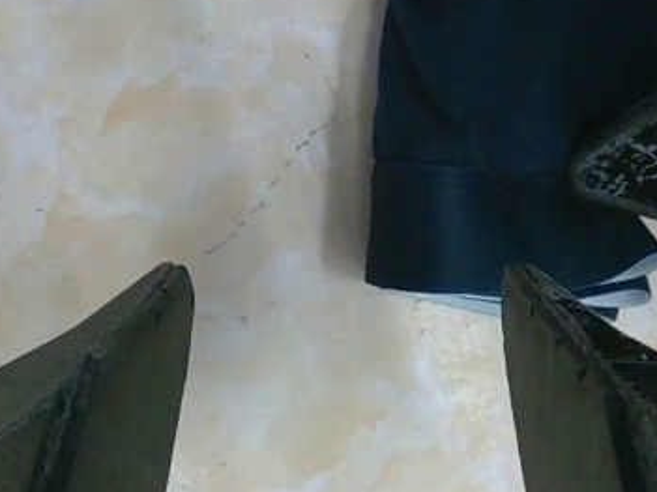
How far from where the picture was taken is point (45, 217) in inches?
7.66

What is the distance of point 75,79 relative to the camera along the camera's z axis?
0.632 ft

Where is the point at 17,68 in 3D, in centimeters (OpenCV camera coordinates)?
(-7.3, -4.2, 18.9)

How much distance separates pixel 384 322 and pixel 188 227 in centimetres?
5.9

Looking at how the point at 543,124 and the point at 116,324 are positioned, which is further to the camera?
the point at 543,124

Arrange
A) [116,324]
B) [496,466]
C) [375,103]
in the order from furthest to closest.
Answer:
[496,466] > [375,103] > [116,324]

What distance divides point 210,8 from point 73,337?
0.381ft

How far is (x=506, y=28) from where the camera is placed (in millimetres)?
203

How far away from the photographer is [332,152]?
0.212 metres

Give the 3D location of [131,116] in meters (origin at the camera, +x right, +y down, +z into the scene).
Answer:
(-0.048, -0.032, 0.197)

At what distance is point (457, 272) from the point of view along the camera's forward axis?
20.0cm

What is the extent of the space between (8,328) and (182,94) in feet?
0.229

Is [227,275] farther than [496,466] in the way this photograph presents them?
No

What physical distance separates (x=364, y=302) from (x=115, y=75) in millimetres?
87

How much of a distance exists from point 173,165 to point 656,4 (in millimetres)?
134

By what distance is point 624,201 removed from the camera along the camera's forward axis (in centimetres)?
20.5

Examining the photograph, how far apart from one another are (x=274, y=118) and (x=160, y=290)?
90mm

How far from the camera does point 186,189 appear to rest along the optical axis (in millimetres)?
203

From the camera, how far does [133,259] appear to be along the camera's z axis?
201 millimetres

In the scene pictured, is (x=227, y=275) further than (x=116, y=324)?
Yes

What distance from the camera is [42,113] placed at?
0.191 metres

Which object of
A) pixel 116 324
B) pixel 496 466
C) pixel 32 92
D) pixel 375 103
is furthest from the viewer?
pixel 496 466

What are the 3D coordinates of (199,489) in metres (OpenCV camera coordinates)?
(-0.033, 0.062, 0.213)
